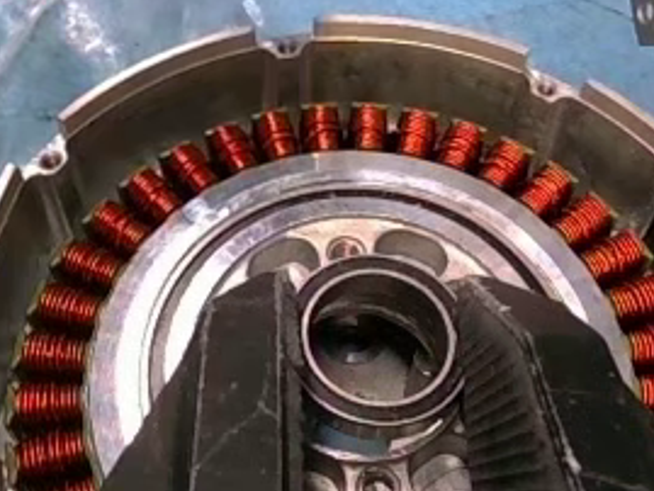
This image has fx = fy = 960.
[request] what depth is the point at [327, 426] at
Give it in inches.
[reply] 3.8 in
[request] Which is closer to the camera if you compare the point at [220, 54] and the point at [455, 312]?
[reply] The point at [455, 312]
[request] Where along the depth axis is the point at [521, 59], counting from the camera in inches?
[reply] 4.9 in
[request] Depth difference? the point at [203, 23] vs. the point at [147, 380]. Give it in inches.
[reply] 2.7 in
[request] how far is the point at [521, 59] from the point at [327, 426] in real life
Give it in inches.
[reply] 2.2 in
